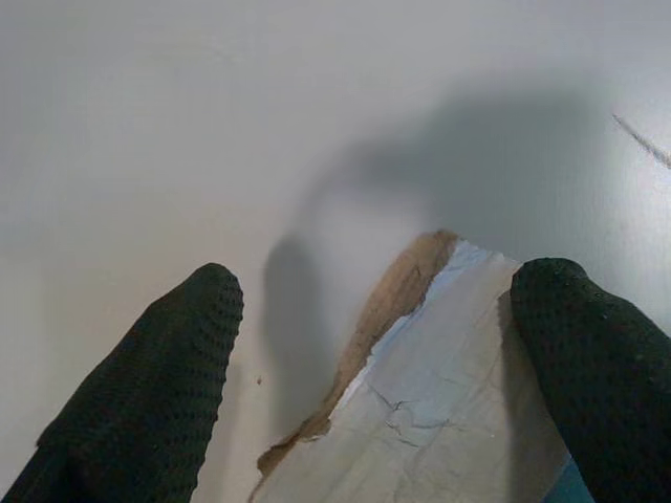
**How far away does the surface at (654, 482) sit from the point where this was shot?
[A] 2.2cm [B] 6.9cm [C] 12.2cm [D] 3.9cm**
[B]

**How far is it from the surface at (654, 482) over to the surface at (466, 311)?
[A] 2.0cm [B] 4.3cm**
[B]

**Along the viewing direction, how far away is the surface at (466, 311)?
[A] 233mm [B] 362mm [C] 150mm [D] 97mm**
[D]

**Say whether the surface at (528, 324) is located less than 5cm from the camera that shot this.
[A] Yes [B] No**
[B]

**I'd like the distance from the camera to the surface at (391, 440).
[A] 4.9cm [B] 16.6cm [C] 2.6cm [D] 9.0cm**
[D]

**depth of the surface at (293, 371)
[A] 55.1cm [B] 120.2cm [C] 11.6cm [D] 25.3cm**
[C]

